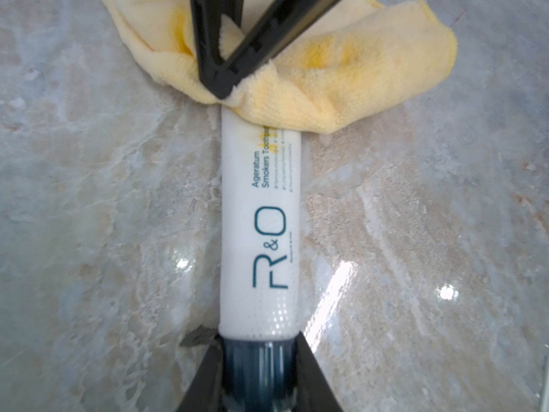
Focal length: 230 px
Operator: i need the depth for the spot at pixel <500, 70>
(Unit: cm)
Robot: 19.6
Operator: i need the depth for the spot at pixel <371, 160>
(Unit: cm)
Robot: 14.2
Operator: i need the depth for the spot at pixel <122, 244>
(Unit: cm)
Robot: 9.8
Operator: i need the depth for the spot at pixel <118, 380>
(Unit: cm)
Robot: 8.6
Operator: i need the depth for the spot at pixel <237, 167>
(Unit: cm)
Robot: 10.3
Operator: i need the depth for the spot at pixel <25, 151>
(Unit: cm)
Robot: 9.8
